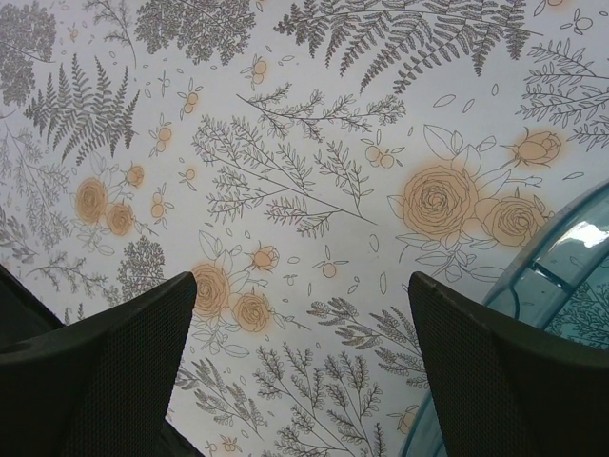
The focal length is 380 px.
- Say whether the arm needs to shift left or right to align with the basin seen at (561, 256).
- Right.
